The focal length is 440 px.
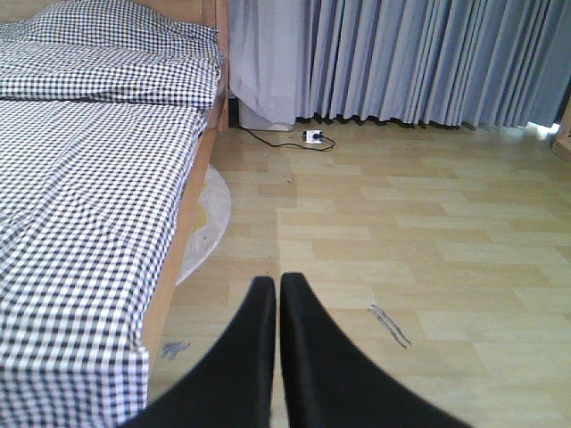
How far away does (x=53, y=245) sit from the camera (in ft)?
2.76

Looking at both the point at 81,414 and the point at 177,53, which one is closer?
the point at 81,414

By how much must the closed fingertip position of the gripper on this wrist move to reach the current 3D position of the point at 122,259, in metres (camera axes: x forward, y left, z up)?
(0.699, 0.284, -0.087)

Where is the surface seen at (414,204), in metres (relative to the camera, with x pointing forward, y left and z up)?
(2.057, -0.636, -0.038)

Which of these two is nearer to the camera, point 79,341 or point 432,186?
point 79,341

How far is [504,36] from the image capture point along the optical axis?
8.680 feet

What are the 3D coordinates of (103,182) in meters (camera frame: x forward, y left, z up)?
(1.065, 0.414, 0.034)

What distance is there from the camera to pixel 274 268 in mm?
1596

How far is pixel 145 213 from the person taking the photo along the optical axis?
3.167 feet

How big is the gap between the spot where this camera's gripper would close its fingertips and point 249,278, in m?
1.44

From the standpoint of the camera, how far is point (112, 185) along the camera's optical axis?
3.447ft

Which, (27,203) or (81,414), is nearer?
(81,414)

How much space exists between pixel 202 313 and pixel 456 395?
2.467ft

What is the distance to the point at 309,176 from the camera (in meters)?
2.24

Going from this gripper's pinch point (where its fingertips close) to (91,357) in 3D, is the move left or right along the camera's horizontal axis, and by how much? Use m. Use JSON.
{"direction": "left", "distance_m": 0.280}

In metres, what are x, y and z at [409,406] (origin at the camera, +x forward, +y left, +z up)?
(0.063, -0.019, -0.030)

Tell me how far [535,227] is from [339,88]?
1375mm

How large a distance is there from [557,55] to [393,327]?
2.24 meters

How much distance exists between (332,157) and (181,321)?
1.40 meters

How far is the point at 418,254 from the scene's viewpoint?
1.72m

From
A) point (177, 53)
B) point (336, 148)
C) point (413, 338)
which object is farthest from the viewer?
point (336, 148)

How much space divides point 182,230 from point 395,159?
162.2 centimetres

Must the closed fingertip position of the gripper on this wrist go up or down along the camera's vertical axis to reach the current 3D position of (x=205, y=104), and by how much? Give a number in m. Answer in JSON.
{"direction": "up", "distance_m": 0.359}

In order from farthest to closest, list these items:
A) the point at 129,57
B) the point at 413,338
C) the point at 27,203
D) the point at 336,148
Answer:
the point at 336,148
the point at 129,57
the point at 413,338
the point at 27,203

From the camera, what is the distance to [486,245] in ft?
5.90

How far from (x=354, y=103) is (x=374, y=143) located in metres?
0.35

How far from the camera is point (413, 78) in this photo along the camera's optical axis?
2.74 meters
